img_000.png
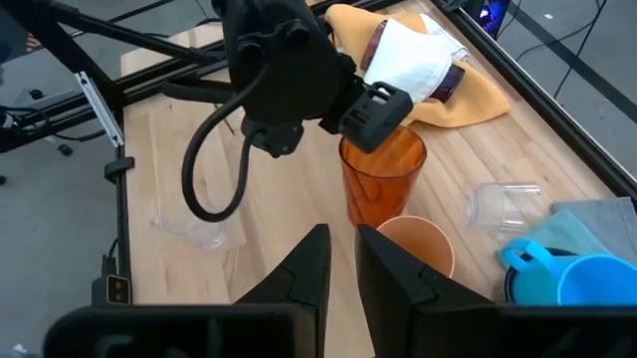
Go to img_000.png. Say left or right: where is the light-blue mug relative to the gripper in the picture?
Right
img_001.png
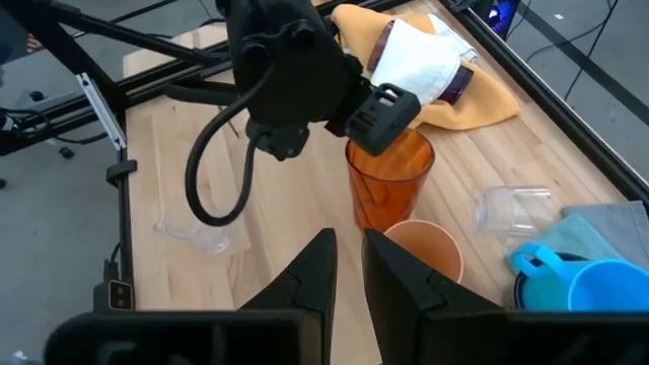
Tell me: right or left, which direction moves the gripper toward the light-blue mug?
Right
